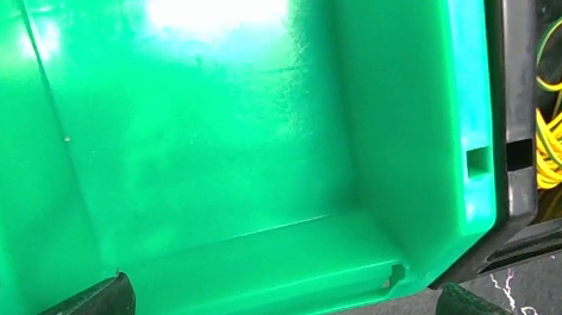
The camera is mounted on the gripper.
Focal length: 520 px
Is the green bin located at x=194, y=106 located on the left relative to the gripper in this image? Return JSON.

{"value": true}

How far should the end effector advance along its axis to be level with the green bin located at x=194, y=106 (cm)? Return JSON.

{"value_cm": 6.4}

